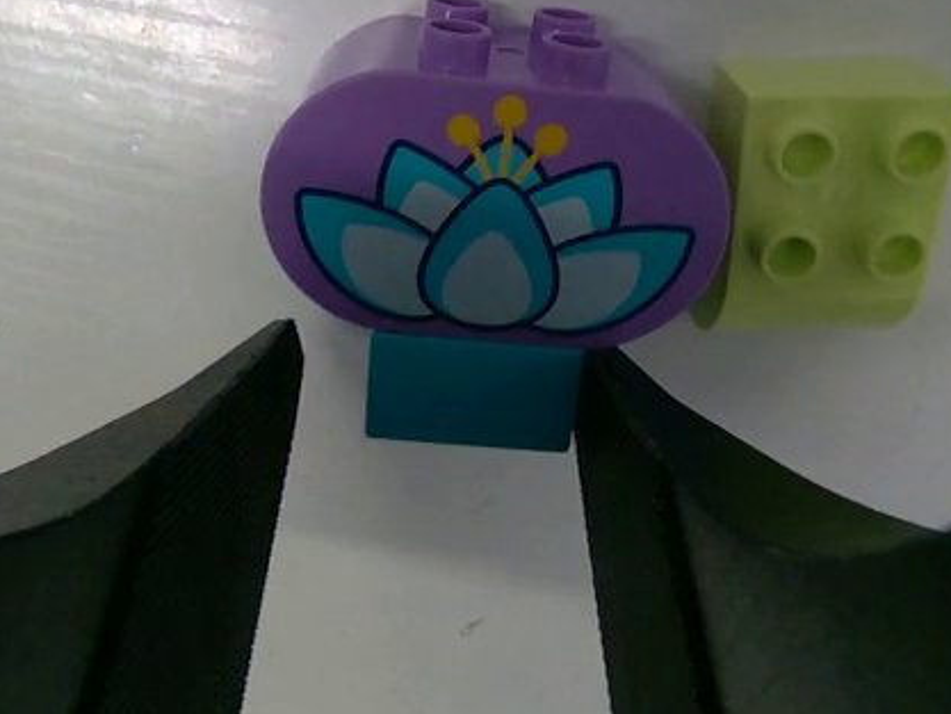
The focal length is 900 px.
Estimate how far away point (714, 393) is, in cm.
16.6
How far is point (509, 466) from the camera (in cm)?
17.4
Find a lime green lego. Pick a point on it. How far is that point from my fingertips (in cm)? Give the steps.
Where the fingertips would meet: pixel (431, 340), depth ≈ 14.9 cm
Lime green lego: pixel (838, 147), depth ≈ 12.2 cm
Ahead = object depth - fingertip depth = 12.2 - 14.9 = -2.7 cm
Right of the fingertips ≈ 5.7 cm
Down from the fingertips ≈ -3.0 cm
Distance = √(ahead² + right² + down²) = √((-2.7)² + 5.7² + (-3.0)²) = 7.0 cm
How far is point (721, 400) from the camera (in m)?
0.167
